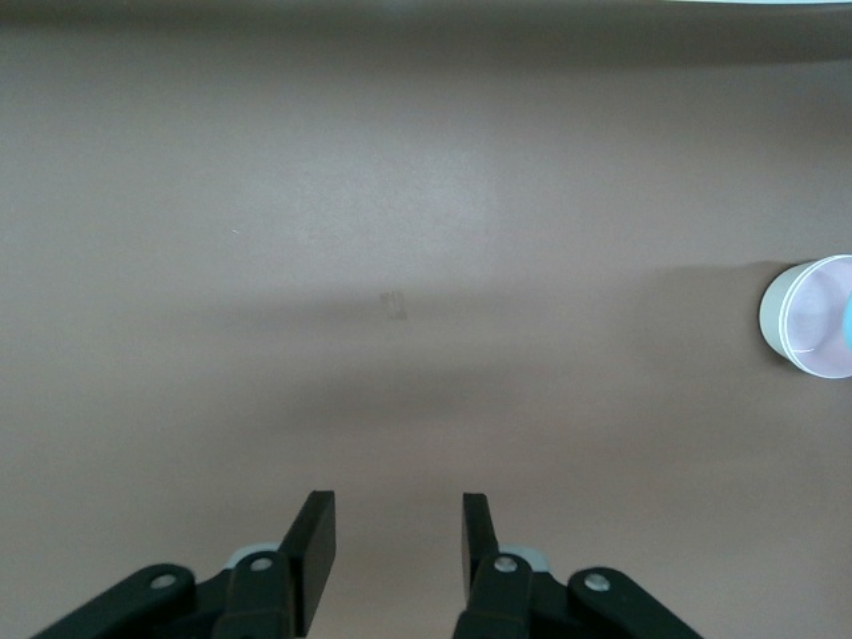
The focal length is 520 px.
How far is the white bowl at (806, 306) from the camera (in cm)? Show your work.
Physical size ≈ 10.8 cm
Endpoints: (806, 264), (806, 372)
Size in pixels = 372 − 264 = 108 px
Depth = focal length × physical size ÷ size in pixels = 520 × 10.8 ÷ 108 = 52.0 cm
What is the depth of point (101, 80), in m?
0.443
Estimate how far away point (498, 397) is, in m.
0.517
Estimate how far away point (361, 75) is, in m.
0.461
